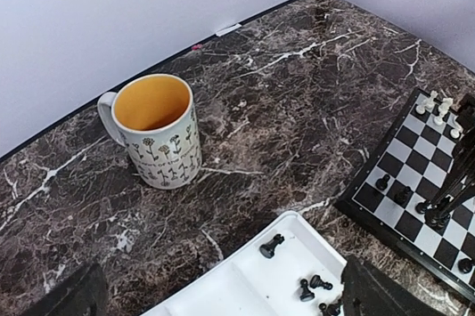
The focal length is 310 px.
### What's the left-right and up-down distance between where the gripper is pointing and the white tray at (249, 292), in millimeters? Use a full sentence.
The planar move that aligns the end effector with the white tray is 30 mm to the right and 193 mm down.

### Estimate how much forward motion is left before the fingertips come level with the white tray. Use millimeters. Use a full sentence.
Only counting the approach direction, the white tray is forward of the fingertip plane by 124 mm.

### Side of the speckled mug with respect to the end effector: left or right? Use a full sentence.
To center on the speckled mug, the arm must translate left.

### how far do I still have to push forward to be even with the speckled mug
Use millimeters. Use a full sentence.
In the gripper's forward direction, the gap from the tips to the speckled mug measures 273 mm.

